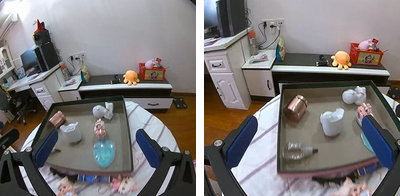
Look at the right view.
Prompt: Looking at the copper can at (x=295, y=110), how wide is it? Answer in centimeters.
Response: 4.5

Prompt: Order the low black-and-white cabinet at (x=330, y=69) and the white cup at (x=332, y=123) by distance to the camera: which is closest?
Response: white cup

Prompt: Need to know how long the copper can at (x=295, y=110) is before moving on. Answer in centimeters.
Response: 6.8

